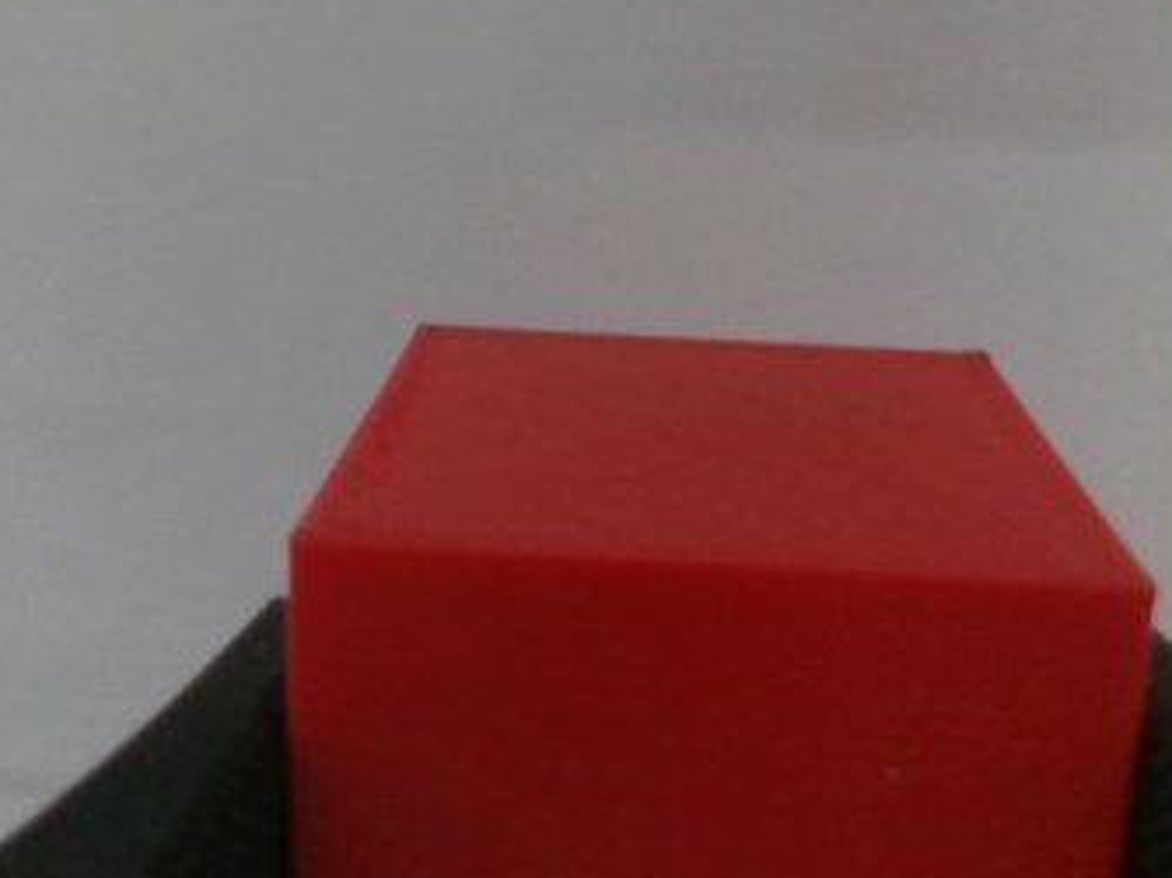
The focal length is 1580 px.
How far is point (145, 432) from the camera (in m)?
0.217
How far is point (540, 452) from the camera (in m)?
0.111
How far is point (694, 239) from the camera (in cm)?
21.0
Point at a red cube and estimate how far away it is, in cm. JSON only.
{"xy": [718, 585], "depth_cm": 9.7}
